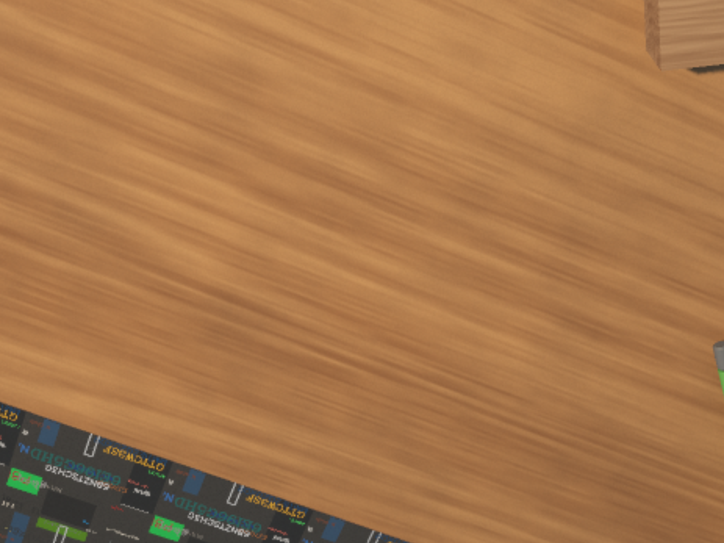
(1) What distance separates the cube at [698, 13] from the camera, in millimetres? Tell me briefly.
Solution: Relative to the camera, the cube at [698, 13] sits at a depth of 355 millimetres.
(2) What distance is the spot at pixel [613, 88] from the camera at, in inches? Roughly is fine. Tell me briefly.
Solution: From the lens, the spot at pixel [613, 88] is about 16 inches away.
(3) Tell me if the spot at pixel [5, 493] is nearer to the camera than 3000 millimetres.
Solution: Yes
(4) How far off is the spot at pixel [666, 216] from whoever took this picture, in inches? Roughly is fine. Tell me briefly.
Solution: The camera sees the spot at pixel [666, 216] at a depth of 17 inches.
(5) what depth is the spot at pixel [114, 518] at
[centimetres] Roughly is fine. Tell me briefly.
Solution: From where the picture was taken, the spot at pixel [114, 518] is about 141 centimetres away.
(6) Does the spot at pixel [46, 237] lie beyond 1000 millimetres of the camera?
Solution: No
